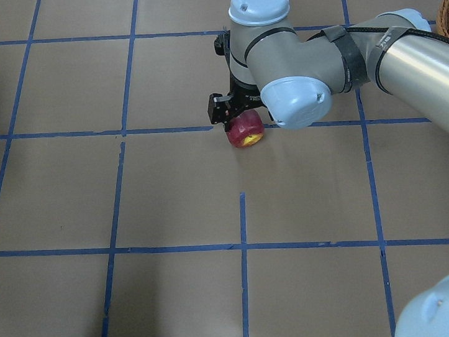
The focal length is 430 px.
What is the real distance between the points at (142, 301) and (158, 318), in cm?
4.1
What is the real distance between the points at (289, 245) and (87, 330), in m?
0.38
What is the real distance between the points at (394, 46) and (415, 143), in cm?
42.5
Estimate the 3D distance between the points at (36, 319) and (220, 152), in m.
0.44
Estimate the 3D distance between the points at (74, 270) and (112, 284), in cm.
7.5
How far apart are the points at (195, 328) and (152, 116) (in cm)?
41.7
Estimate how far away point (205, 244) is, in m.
0.79
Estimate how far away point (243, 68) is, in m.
0.63
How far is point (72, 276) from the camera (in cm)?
77.7
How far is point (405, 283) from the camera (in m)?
0.75
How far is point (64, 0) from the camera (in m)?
1.05
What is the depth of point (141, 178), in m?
0.85
